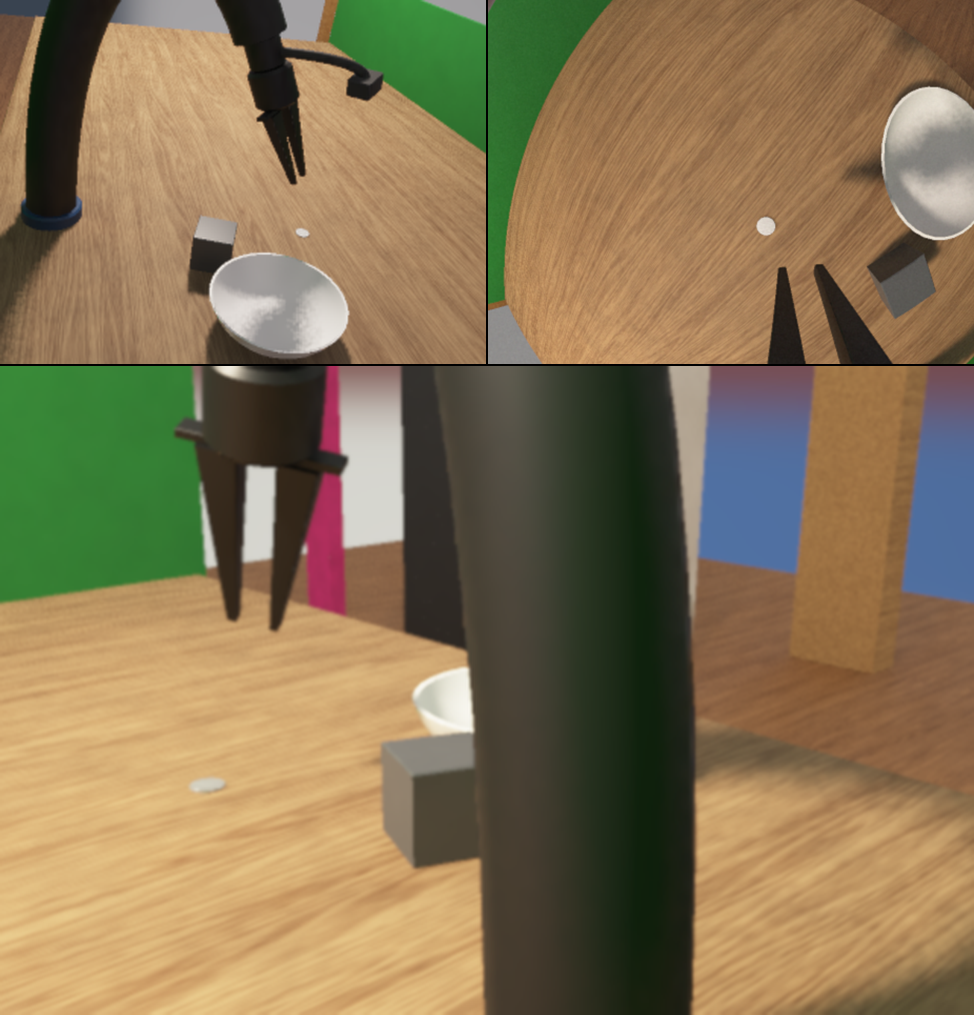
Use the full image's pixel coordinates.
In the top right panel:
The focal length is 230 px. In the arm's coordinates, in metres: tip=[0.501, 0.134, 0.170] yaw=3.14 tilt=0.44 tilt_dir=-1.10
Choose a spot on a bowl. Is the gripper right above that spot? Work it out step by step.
Bowl: pixel (936, 163)
Spot straight below the gripper: (800, 235)
Offset right in the picture ≈ 0.189 m
Offset up in the picture ≈ 0.081 m
Picture right, in the arm's axes = (cos(yaw), sin(yaw)) = (cos(3.14), sin(3.14)) = (-1.000, 0.002)
Picture up, in the arm's axes = (-sin(yaw), cos(yaw)) = (-0.002, -1.000)
Move = offset right × picture right + offset up × picture up = 0.189 × (-1.000, 0.002) + 0.081 × (-0.002, -1.000) = (-0.189, -0.081) m
Goal = tip + move = (0.501, 0.134) + (-0.189, -0.081) = (0.312, 0.053) m
Distance to move = √((-0.189)² + (-0.081)²) = 0.206 m
Lined up (within 0.02 m)? 0.206 ≥ 0.02, so no
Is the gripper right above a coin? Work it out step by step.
Coin: pixel (766, 225)
Spot straight below the gripper: (800, 235)
Offset right in the picture ≈ -0.042 m
Offset up in the picture ≈ 0.014 m
Picture right, in the arm's axes = (cos(yaw), sin(yaw)) = (cos(3.14), sin(3.14)) = (-1.000, 0.002)
Picture up, in the arm's axes = (-sin(yaw), cos(yaw)) = (-0.002, -1.000)
Move = offset right × picture right + offset up × picture up = -0.042 × (-1.000, 0.002) + 0.014 × (-0.002, -1.000) = (0.042, -0.014) m
Goal = tip + move = (0.501, 0.134) + (0.042, -0.014) = (0.543, 0.120) m
Distance to move = √(0.042² + (-0.014)²) = 0.044 m
Lined up (within 0.02 m)? 0.044 ≥ 0.02, so no
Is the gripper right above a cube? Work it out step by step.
Cube: pixel (901, 279)
Spot straight below the gripper: (800, 235)
Offset right in the picture ≈ 0.111 m
Offset up in the picture ≈ -0.043 m
Picture right, in the arm's axes = (cos(yaw), sin(yaw)) = (cos(3.14), sin(3.14)) = (-1.000, 0.002)
Picture up, in the arm's axes = (-sin(yaw), cos(yaw)) = (-0.002, -1.000)
Move = offset right × picture right + offset up × picture up = 0.111 × (-1.000, 0.002) + (-0.043) × (-0.002, -1.000) = (-0.111, 0.043) m
Goal = tip + move = (0.501, 0.134) + (-0.111, 0.043) = (0.390, 0.177) m
Distance to move = √((-0.111)² + 0.043²) = 0.119 m
Lined up (within 0.02 m)? 0.119 ≥ 0.02, so no
